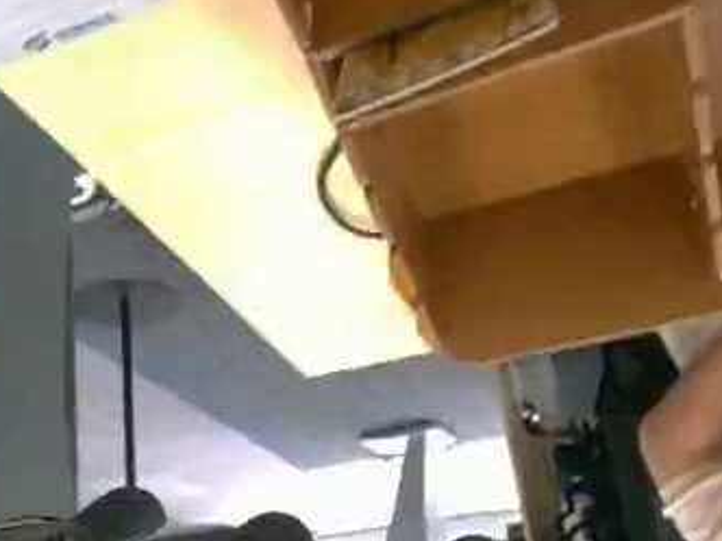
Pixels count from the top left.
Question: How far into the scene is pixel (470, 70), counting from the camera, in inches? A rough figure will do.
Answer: I'd say 11 in.

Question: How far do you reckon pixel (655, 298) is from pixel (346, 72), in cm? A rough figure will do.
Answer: Looks like 14 cm.

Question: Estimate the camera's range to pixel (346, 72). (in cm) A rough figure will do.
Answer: Pixel (346, 72) sits about 28 cm away.

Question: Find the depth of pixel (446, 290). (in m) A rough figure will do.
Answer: It's roughly 0.36 m from the lens.

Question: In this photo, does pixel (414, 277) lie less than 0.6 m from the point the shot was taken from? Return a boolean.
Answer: true

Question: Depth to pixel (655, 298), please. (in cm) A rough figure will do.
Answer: 34 cm from the camera.

